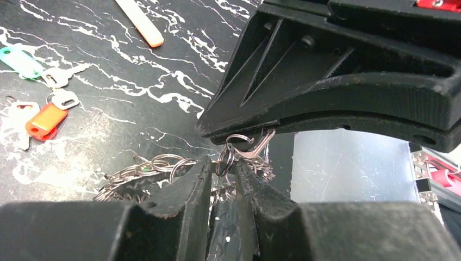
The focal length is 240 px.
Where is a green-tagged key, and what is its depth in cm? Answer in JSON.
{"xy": [16, 59], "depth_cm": 26.1}
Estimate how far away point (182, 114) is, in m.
0.340
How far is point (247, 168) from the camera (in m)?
0.119
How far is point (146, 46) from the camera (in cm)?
35.2
